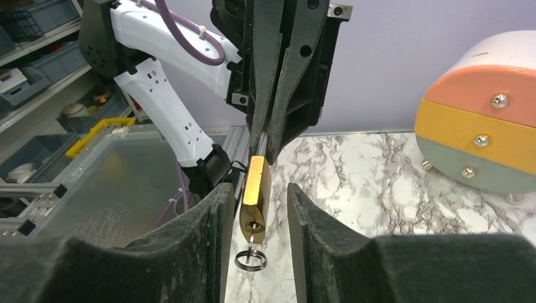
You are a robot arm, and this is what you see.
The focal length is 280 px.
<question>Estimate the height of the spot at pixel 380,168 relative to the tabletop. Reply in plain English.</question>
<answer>Its height is 0.0 centimetres.</answer>
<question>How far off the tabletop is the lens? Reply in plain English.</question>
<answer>It's 46.8 centimetres up.</answer>
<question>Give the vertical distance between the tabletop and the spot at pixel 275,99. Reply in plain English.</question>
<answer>Its height is 37.9 centimetres.</answer>
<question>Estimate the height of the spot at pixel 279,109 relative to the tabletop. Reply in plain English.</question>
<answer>Its height is 37.7 centimetres.</answer>
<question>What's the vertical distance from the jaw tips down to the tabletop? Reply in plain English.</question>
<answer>I'd estimate 36.0 centimetres.</answer>
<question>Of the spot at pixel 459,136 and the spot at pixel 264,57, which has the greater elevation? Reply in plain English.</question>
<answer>It's the spot at pixel 264,57.</answer>
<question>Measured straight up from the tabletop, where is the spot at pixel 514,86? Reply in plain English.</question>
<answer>Its height is 22.9 centimetres.</answer>
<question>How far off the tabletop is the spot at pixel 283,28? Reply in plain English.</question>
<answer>Its height is 41.0 centimetres.</answer>
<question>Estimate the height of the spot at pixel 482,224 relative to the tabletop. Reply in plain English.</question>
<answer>It's 0.0 centimetres up.</answer>
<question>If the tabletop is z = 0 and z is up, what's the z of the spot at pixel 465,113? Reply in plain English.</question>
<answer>Its height is 17.1 centimetres.</answer>
